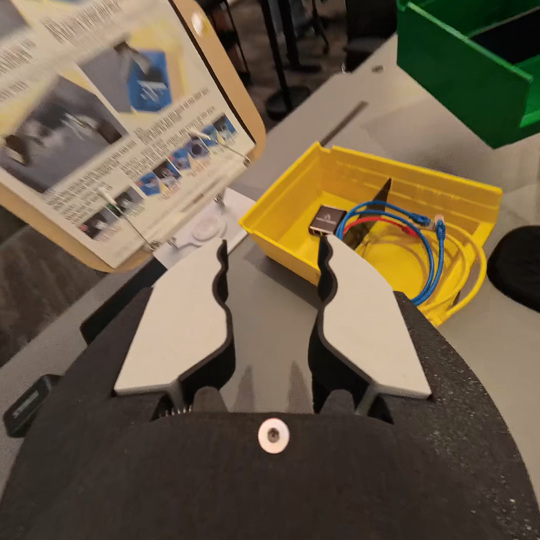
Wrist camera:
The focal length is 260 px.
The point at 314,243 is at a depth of 46 cm.
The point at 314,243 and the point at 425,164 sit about 27 cm from each other.
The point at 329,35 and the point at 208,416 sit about 349 cm from each other.
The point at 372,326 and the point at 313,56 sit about 311 cm from each other.
